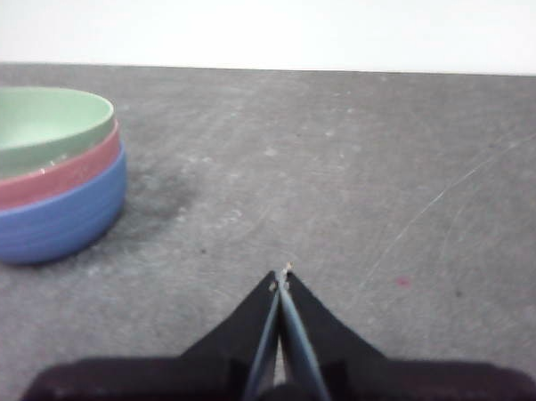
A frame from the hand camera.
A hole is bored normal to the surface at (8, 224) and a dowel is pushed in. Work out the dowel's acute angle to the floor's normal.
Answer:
about 82 degrees
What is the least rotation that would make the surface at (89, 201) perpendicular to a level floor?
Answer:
about 12 degrees
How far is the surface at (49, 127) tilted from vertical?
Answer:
about 12 degrees
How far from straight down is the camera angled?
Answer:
about 57 degrees
